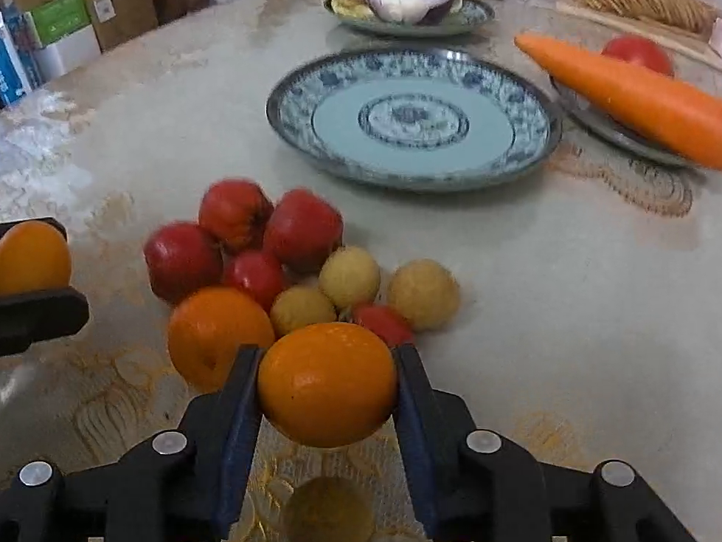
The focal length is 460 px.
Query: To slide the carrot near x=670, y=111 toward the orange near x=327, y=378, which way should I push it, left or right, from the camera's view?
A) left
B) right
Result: A) left
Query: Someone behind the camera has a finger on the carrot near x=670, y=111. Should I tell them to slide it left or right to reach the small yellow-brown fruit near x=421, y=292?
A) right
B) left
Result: B) left
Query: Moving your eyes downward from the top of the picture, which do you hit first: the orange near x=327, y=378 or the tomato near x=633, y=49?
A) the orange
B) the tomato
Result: B) the tomato
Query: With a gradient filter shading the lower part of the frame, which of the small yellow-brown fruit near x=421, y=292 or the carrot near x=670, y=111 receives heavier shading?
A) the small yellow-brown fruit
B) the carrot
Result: A) the small yellow-brown fruit
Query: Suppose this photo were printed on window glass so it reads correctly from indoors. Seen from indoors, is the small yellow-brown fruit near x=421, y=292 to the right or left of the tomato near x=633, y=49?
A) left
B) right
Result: A) left
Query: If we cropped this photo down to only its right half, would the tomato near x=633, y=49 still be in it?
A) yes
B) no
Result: A) yes
